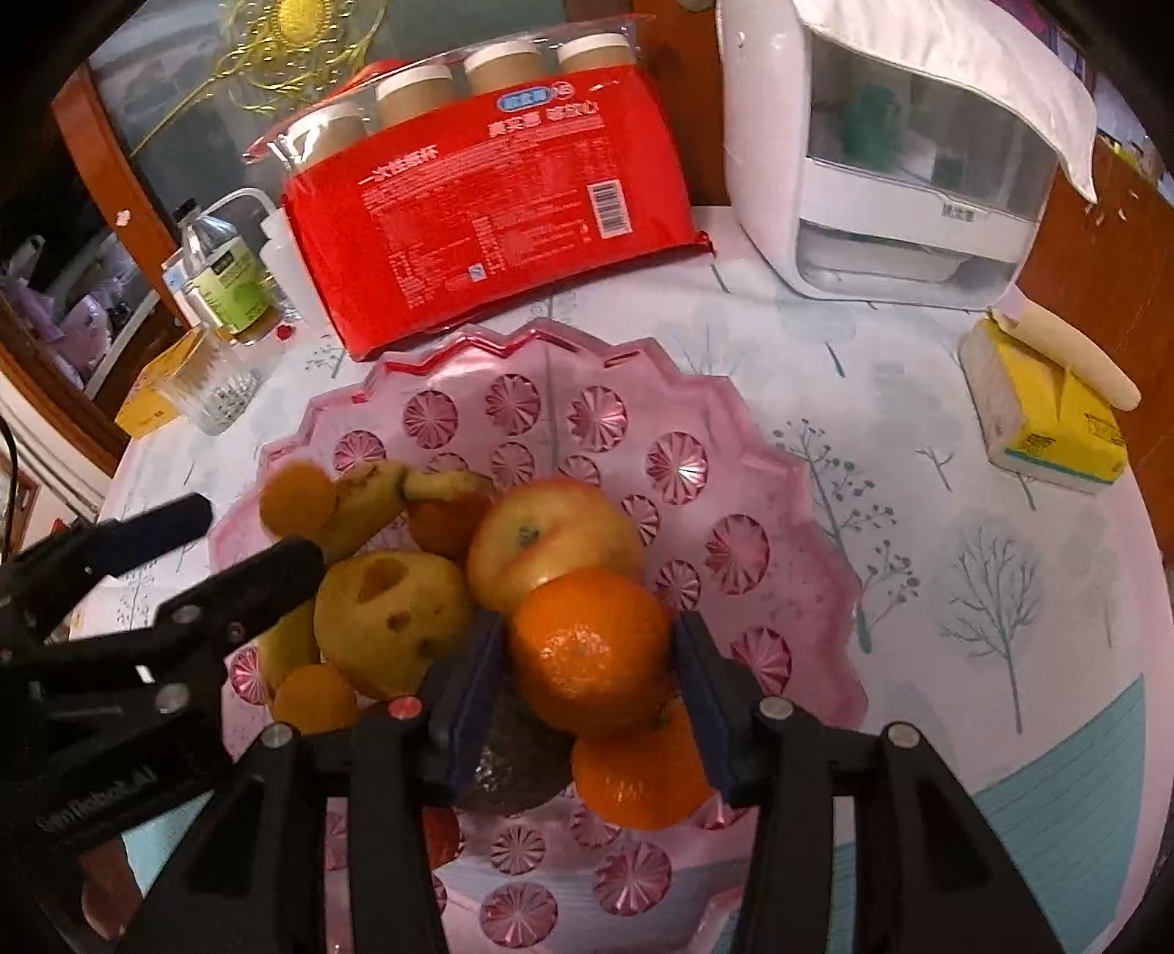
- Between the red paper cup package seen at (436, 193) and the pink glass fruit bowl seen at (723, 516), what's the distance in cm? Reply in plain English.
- Somewhere around 26.0 centimeters.
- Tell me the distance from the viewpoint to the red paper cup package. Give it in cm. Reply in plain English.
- Somewhere near 22.5 centimeters.
